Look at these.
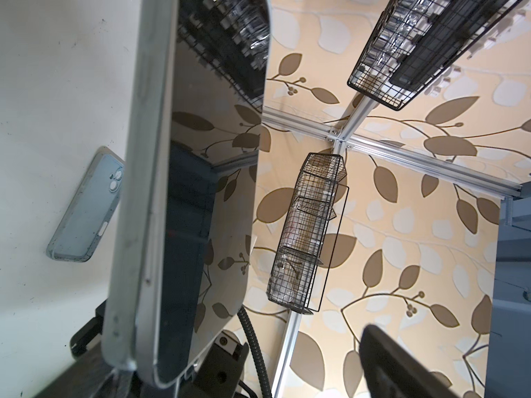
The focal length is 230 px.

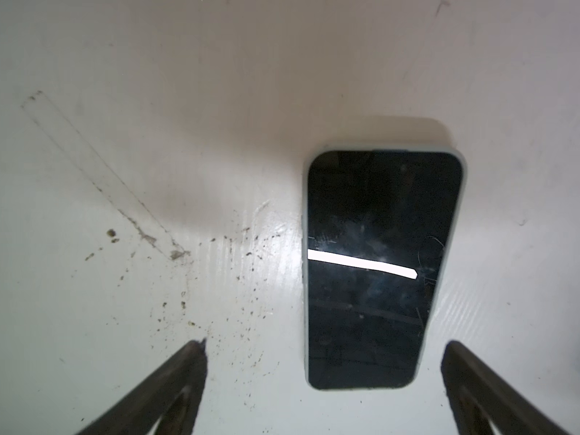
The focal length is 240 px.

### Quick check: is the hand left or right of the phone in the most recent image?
Left.

